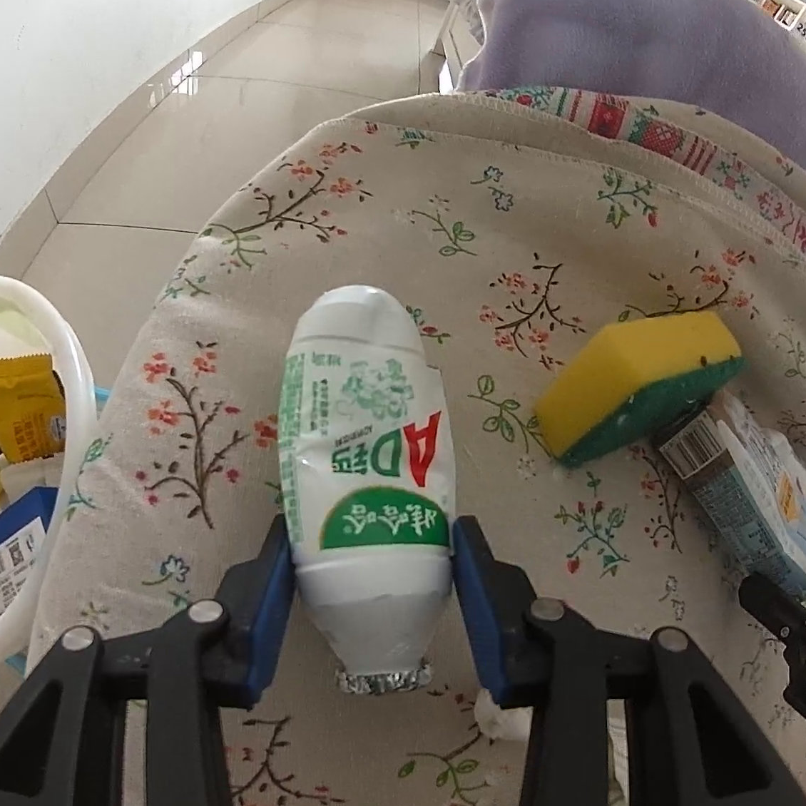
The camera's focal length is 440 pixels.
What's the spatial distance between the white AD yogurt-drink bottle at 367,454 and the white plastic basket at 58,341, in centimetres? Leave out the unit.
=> 14.6
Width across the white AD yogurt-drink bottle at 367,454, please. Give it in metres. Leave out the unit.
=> 0.047
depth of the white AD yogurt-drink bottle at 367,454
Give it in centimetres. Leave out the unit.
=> 11.1
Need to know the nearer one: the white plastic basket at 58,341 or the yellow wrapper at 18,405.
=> white plastic basket
